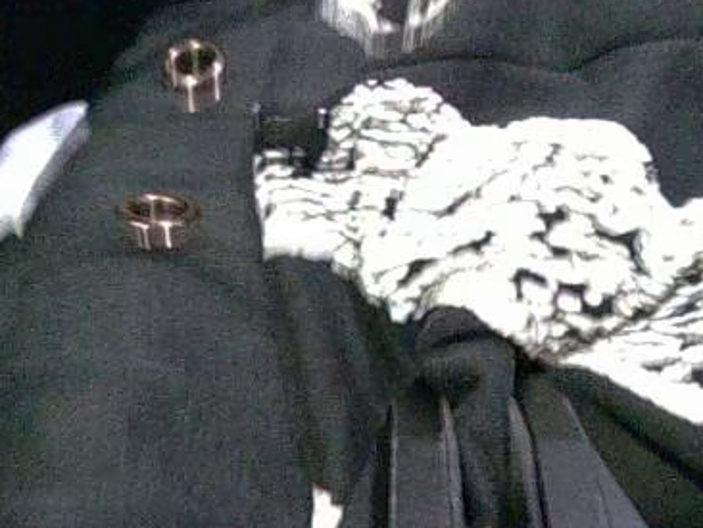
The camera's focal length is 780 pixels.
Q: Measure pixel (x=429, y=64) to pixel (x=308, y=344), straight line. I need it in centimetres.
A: Approximately 6 cm.
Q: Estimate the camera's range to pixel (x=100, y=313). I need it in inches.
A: Estimated at 4 in.
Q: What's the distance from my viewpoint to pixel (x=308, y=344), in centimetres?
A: Roughly 11 cm from the viewpoint.
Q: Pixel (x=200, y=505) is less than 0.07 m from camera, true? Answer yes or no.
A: no
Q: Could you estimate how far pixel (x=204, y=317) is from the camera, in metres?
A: Estimated at 0.11 m.
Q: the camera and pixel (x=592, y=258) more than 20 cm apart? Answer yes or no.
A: no
